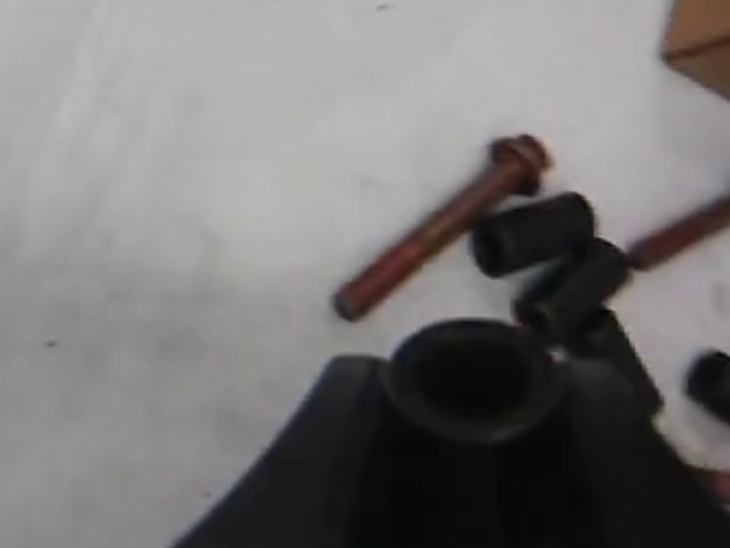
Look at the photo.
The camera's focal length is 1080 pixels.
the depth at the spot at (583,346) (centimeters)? Approximately 32.7cm.
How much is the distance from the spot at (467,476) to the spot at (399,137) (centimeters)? approx 22.8cm
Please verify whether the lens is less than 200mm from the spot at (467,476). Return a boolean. True
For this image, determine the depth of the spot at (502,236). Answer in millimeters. Depth: 317mm.
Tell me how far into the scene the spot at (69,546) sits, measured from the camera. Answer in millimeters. Approximately 265mm.
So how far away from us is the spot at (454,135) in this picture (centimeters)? Roughly 33.3cm from the viewpoint.
